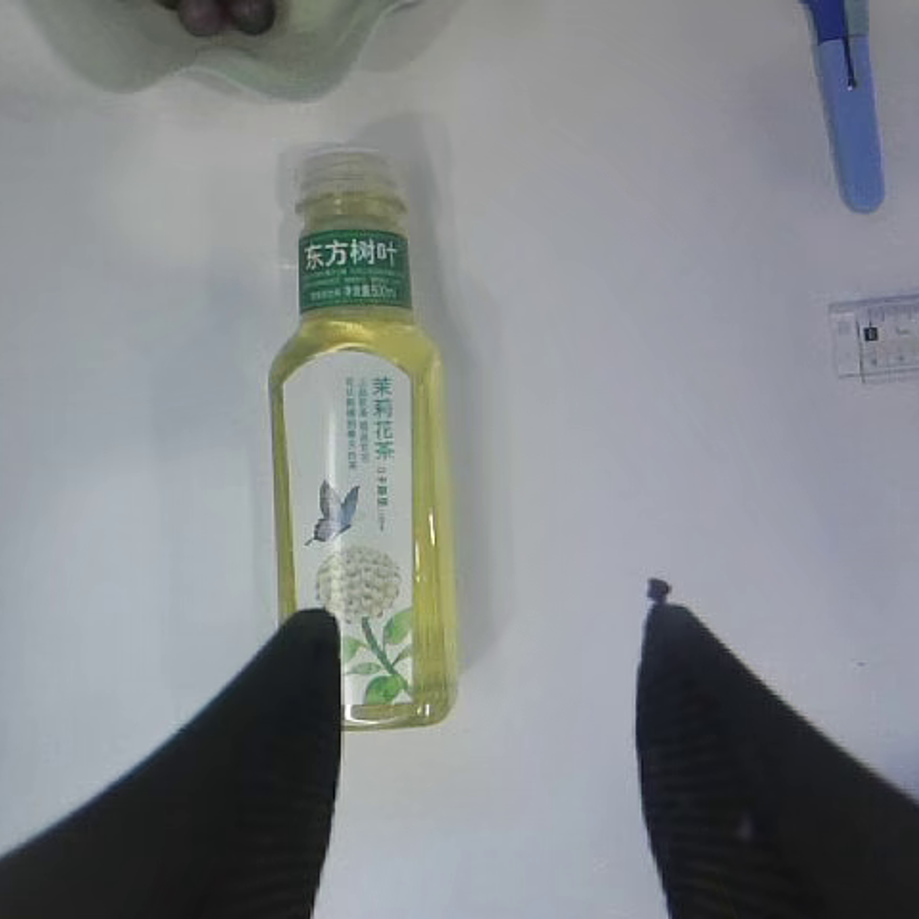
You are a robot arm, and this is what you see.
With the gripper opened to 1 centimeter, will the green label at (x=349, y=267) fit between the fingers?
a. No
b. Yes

a.

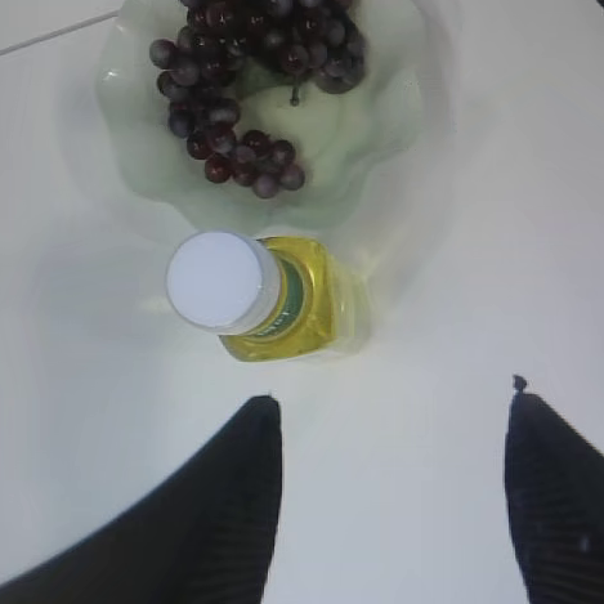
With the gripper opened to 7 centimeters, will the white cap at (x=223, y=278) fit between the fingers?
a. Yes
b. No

a.

